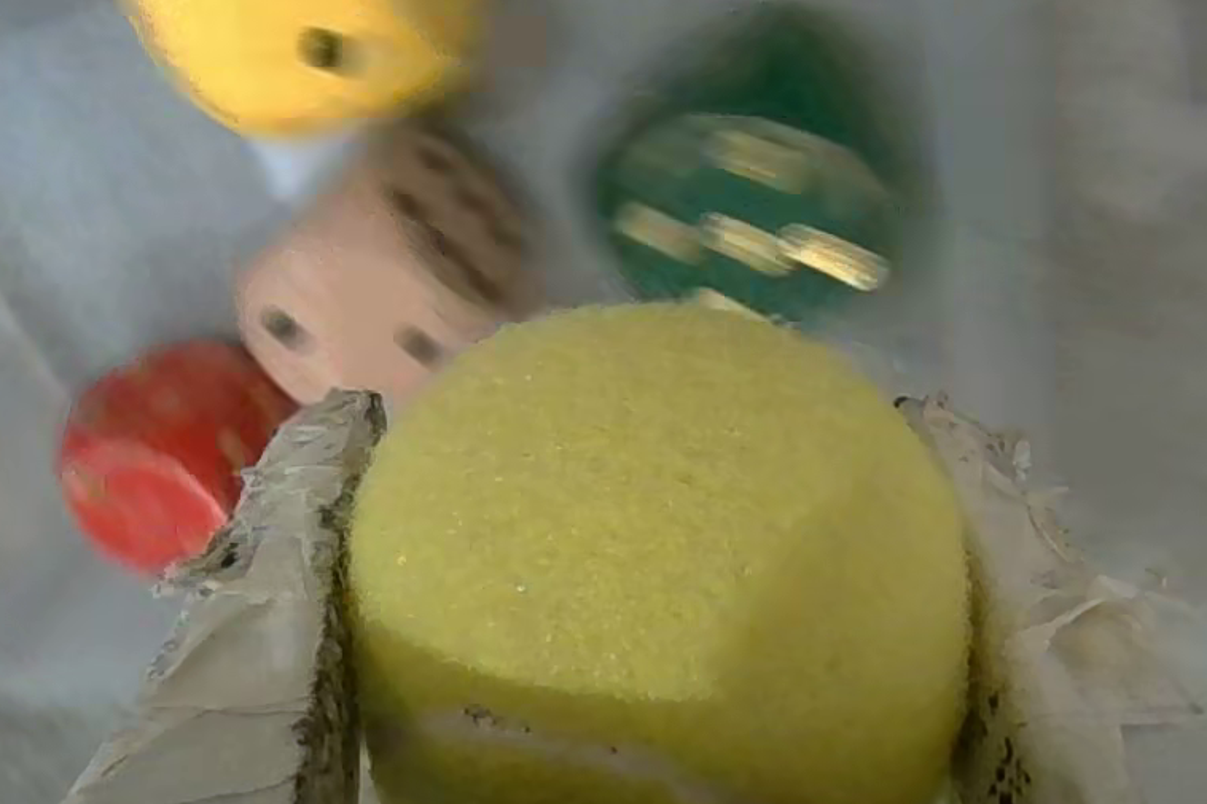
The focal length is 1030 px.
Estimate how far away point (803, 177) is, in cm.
17.8
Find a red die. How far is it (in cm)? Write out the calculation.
Pixel: (174, 421)
Edge pixels: (100, 548), (222, 341)
Apparent span = sqrt((222 - 100)**2 + (548 - 341)**2) = 240 px
Actual span ~ 6.4 cm
Distance = focal length * actual span / apparent span = 1030 * 6.4 / 240 = 27.5 cm
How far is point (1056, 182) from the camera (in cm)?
21.5
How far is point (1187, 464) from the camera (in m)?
0.245
